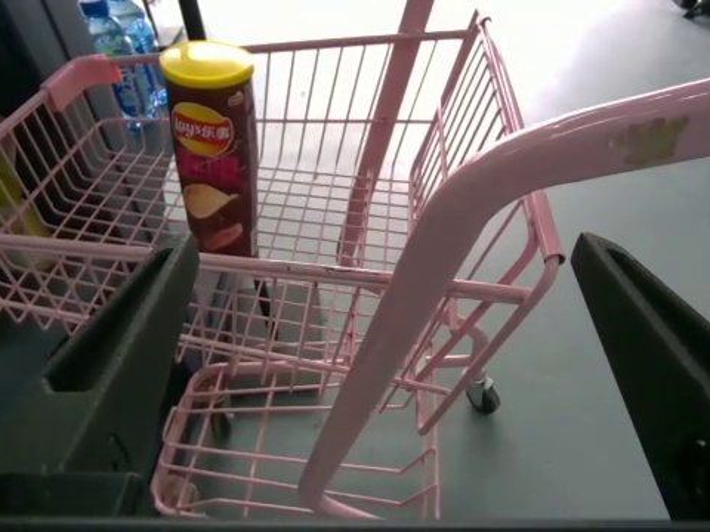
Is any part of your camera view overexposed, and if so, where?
Yes, the floor at the top.
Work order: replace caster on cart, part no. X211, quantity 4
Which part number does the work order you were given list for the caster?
The work order lists part number X211.
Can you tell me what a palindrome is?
A palindrome is a word or phrase that reads the same forwards and backwards, such as "level".
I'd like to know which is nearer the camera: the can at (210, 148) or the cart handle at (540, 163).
the cart handle
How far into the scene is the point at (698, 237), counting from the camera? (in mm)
1288 millimetres
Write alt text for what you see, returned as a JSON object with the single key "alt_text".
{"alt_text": "A pink wire shopping cart with a yellow-lidded snack canister in its upper basket, seen between two dark gripper fingers."}
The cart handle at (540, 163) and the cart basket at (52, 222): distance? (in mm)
562 millimetres
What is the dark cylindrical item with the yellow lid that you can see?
It is a canister of Lay's potato chips.
